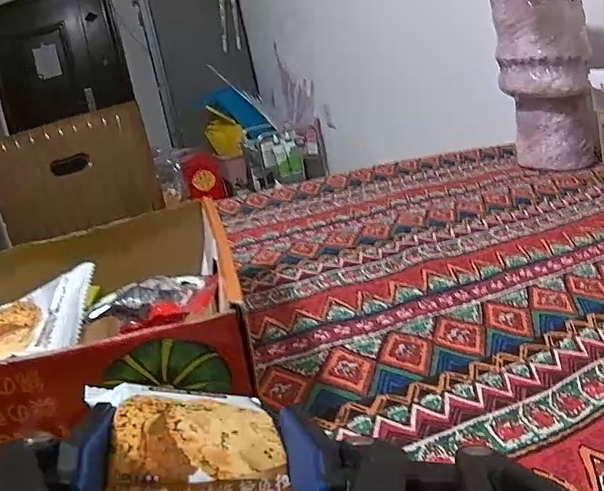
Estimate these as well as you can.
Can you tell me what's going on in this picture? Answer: A gripper holds a packaged baked snack in front of an open cardboard box of wrapped items, on a colourful patterned cloth in a room.
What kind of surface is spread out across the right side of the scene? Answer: A colourful, geometric-patterned cloth
Who is nearer to the camera, the box at (24, 404) or point (97, 63)? Answer: The box at (24, 404).
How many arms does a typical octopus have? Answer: A typical octopus has eight arms.
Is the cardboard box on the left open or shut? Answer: The cardboard box is open.
Work out whether point (86, 373) or point (158, 27) is the more distant one. Answer: Point (158, 27).
